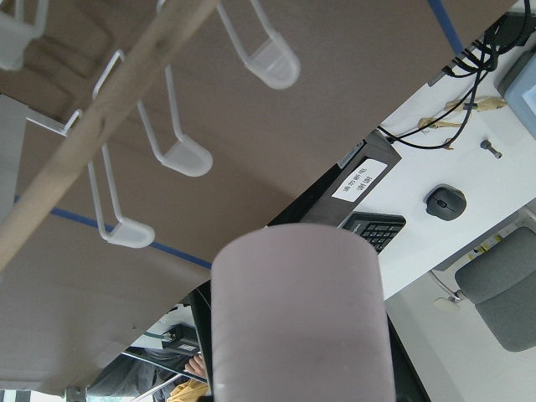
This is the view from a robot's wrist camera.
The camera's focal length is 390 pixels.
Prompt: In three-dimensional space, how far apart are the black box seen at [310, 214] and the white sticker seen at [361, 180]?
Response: A straight line from the black box seen at [310, 214] to the white sticker seen at [361, 180] would be 0.092 meters long.

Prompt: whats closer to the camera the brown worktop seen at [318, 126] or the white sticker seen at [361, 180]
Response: Of the brown worktop seen at [318, 126] and the white sticker seen at [361, 180], the one in front from the camera's view is the brown worktop.

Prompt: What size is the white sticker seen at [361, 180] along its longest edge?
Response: At full length, the white sticker seen at [361, 180] measures close to 0.078 meters.

